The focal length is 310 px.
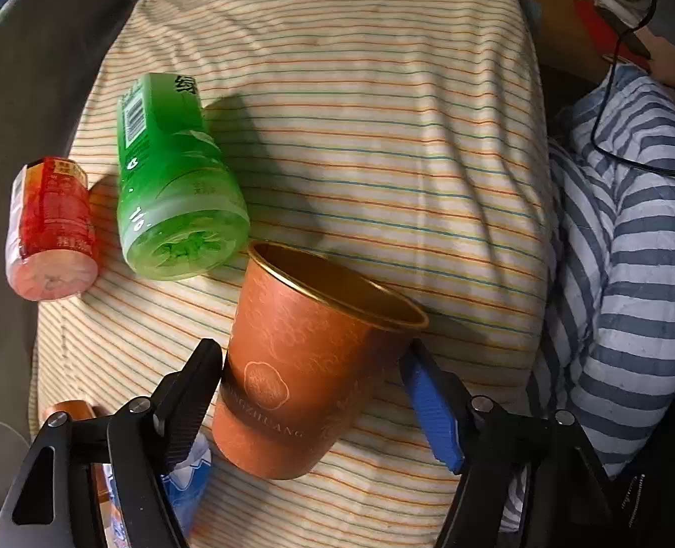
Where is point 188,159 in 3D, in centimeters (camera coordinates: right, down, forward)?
(-6.5, -5.1, 11.7)

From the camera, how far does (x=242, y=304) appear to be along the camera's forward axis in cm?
9.8

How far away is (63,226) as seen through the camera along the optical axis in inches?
5.69

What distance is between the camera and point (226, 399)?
103mm

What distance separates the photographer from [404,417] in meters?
0.136

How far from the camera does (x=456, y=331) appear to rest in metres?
0.134

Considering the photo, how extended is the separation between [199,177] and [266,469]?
0.403 feet

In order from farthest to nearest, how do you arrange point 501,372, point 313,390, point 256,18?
point 256,18, point 501,372, point 313,390

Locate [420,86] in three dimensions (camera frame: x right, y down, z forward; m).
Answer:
(0.048, -0.104, 0.144)

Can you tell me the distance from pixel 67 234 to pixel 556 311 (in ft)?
1.108

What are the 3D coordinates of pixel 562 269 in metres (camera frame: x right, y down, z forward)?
(0.158, -0.001, 0.173)

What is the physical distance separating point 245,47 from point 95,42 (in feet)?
0.989

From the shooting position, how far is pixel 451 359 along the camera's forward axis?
134mm

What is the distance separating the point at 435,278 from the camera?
13.8 cm

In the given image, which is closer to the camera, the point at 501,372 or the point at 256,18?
the point at 501,372

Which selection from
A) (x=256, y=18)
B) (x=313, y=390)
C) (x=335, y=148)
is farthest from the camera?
(x=256, y=18)

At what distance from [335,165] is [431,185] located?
0.050 metres

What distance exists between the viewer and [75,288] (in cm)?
18.1

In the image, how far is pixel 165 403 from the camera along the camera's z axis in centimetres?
6.9

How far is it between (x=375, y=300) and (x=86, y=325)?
0.240 meters

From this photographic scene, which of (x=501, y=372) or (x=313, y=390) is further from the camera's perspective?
(x=501, y=372)

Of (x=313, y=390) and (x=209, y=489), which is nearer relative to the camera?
(x=313, y=390)

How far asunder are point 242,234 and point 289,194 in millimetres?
35
